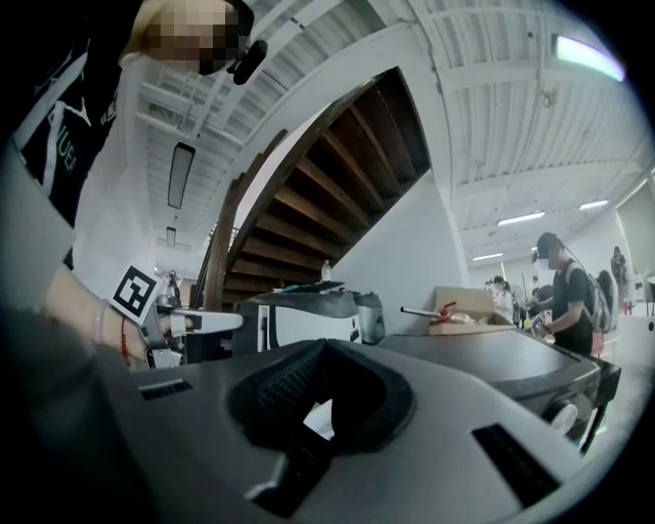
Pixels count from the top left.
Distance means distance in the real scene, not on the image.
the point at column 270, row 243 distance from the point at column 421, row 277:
1.61 m
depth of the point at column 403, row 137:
1.21 m
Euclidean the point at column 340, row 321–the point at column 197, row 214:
3.40 m
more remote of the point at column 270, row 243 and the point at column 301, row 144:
the point at column 270, row 243
